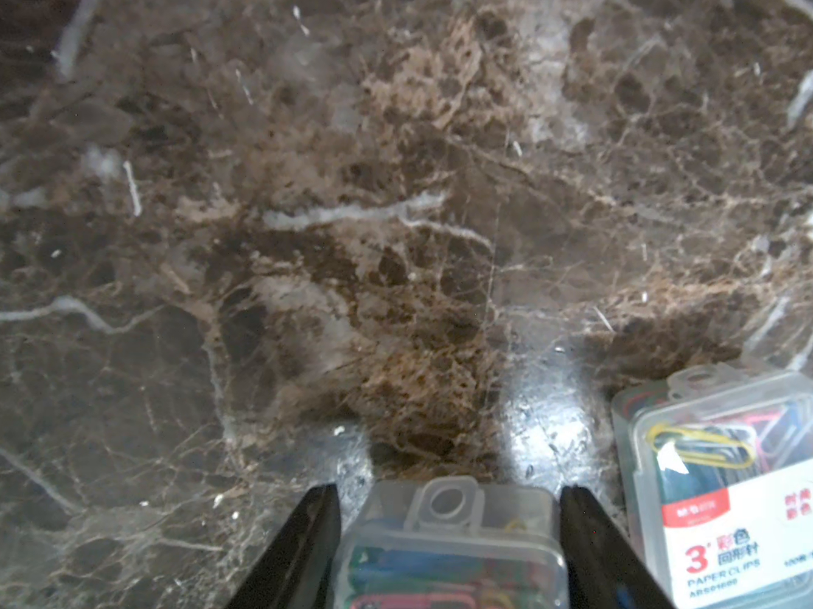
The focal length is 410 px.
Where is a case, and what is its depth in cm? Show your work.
Position in the image: (449, 562)
Edges: (334, 558), (563, 558)
Span in the image = 563 - 334 = 229 px
True span: about 4.8 cm
Depth = focal length * true span / span in the image = 410 * 4.8 / 229 = 8.6 cm
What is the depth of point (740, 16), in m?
0.109
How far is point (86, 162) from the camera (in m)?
0.101
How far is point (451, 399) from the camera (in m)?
0.120
